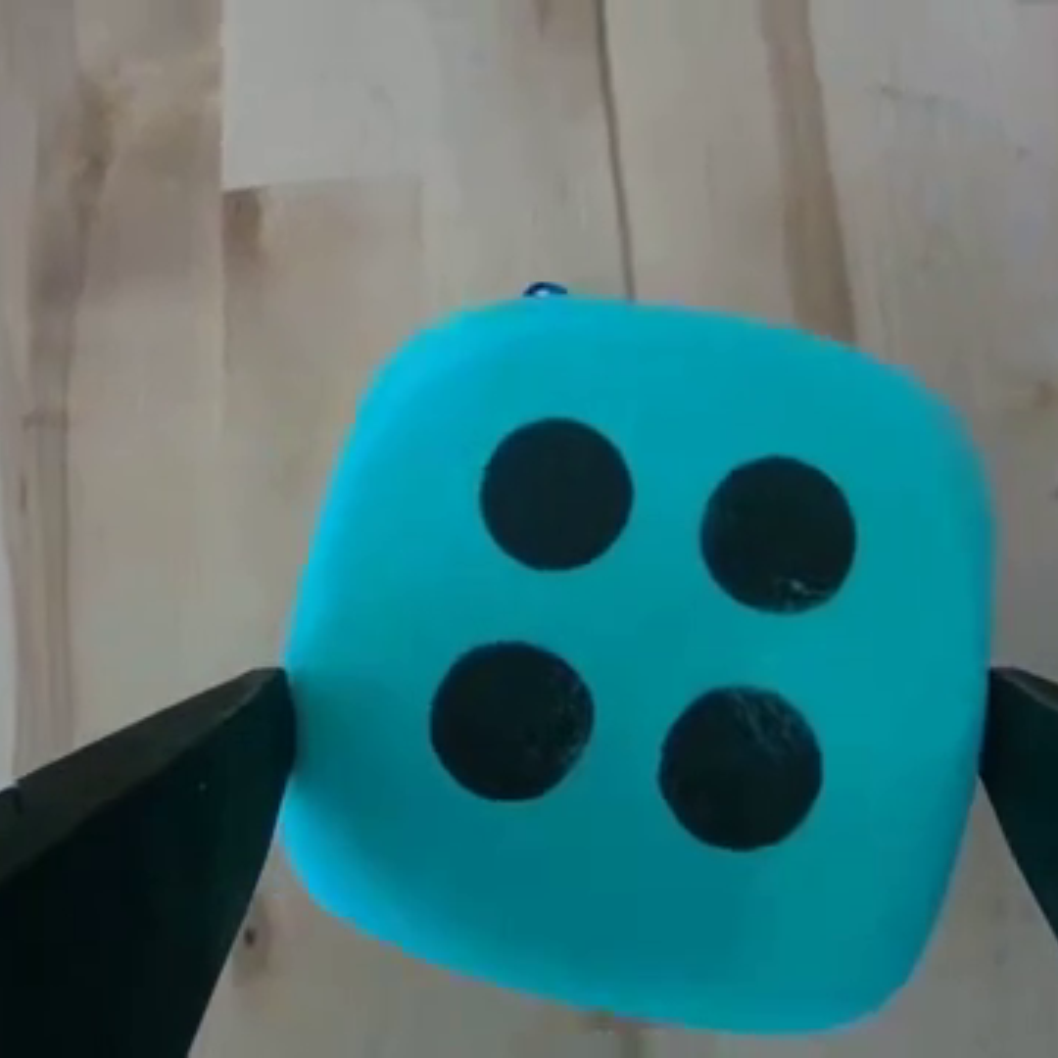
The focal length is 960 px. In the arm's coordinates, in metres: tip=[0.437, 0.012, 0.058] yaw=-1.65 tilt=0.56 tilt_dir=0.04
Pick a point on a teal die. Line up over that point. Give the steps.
Teal die: at (639, 659)
Spot straight below the gripper: (639, 703)
Gap right in the picture: about 0.000 m
Gap up in the picture: about 0.005 m
Picture right, in the arm's axes = (cos(yaw), sin(yaw)) = (cos(-1.65), sin(-1.65)) = (-0.079, -0.997)
Picture up, in the arm's axes = (-sin(yaw), cos(yaw)) = (0.997, -0.079)
Move = gap right * picture right + gap up * picture up = 0.000 * (-0.079, -0.997) + 0.005 * (0.997, -0.079) = (0.005, 0.000) m
New position = tip + move = (0.437, 0.012) + (0.005, 0.000) = (0.442, 0.012) m
Distance to move = sqrt(0.005^2 + 0.000^2) = 0.005 m
Lined up already (within 0.02 m)? 0.005 < 0.02, so yes
